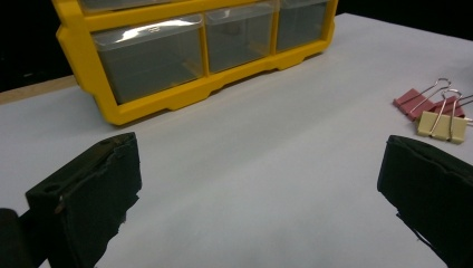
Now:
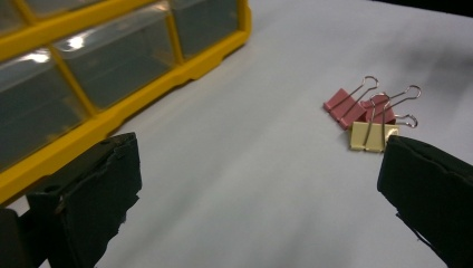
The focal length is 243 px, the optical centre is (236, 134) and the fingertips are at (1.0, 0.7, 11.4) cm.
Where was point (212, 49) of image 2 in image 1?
[298, 49]
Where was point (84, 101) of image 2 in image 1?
[204, 61]
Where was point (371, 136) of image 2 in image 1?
[439, 125]
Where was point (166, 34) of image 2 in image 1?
[270, 26]
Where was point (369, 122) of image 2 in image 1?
[438, 114]
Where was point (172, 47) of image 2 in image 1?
[270, 38]
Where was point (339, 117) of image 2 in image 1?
[408, 111]
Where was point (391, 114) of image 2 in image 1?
[460, 111]
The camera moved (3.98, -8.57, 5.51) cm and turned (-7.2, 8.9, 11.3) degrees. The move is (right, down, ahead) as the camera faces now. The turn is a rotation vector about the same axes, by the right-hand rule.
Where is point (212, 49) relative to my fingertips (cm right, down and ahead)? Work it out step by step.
In image 1: (298, 49)
Lens distortion: small
Corrected for the turn = (298, 49) rotated by (7.2, -8.9, -11.3) degrees = (240, 8)
Shift in y = 8 - 49 = -41 px
Pixels from centre = 8 - 134 = -126 px
Depth = (focal length * move down - pixels from centre * move ahead) / shift = (243 * (-8.57) - (-126) * 5.51) / (-41) = (-2082.51 - (-694.26)) / (-41) = -1388.25 / (-41) = 33.9 cm
Right of the camera = (x - centre x) * depth / focal length = (212 - 236) * 33.9 / 243 = -3.3 cm
Down from the camera = (y - centre y) * depth / focal length = (49 - 134) * 33.9 / 243 = -11.9 cm
Offset = (right, down, depth) - fingertips = (-3.3, -11.9, 33.9) - (1.0, 0.7, 11.4) = (-4.3, -12.6, 22.5) cm
Is that point where the fingertips would close? no
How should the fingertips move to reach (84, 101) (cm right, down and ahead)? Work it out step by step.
In image 1: (204, 61)
Lens distortion: small
Corrected for the turn = (204, 61) rotated by (7.2, -8.9, -11.3) degrees = (144, 35)
Shift in y = 35 - 101 = -66 px
Pixels from centre = 35 - 134 = -99 px
Depth = (focal length * move down - pixels from centre * move ahead) / shift = (243 * (-8.57) - (-99) * 5.51) / (-66) = (-2082.51 - (-545.49)) / (-66) = -1537.02 / (-66) = 23.3 cm
Right of the camera ≈ -14.8 cm
Down from the camera ≈ -3.2 cm
Offset = (right, down, depth) - fingertips = (-14.8, -3.2, 23.3) - (1.0, 0.7, 11.4) = (-15.8, -3.9, 11.9) cm
Is that point where the fingertips would close? no
